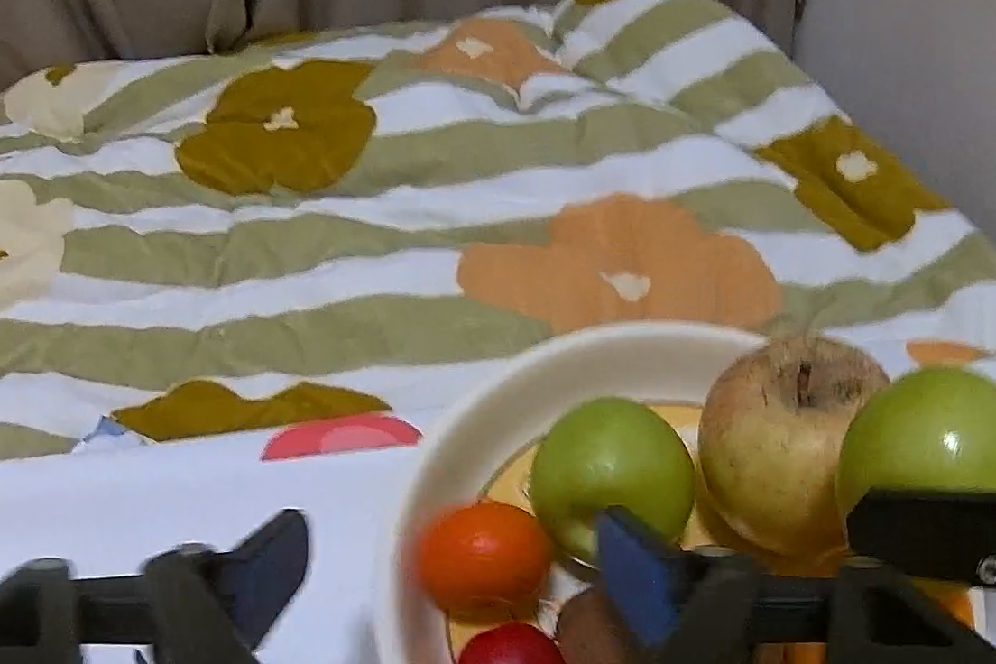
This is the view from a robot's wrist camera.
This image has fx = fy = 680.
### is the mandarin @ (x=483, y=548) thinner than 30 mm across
No

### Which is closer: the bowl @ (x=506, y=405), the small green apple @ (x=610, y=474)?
The small green apple

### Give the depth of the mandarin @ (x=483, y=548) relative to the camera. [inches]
7.3 in

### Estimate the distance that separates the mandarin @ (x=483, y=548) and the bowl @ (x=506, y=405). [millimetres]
64 mm

